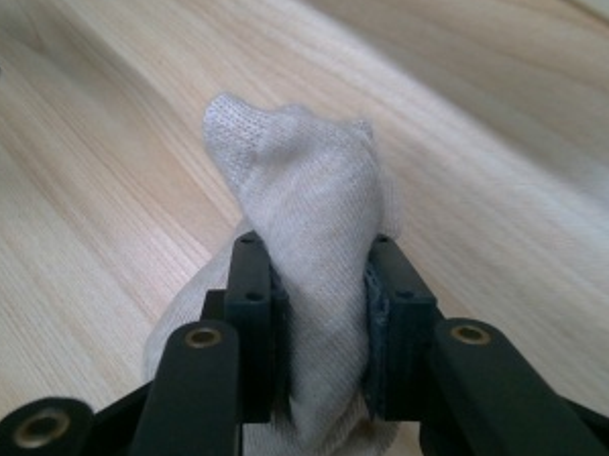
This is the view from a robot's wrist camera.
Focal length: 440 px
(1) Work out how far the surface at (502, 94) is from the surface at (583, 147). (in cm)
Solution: 2.6 centimeters.
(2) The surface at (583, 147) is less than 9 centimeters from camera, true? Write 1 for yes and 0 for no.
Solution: 0
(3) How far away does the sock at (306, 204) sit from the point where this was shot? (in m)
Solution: 0.090 meters.
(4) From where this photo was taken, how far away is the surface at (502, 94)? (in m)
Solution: 0.133 meters.
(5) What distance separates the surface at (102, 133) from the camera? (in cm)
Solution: 16.8 centimeters.
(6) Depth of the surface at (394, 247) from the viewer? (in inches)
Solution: 3.7 inches.
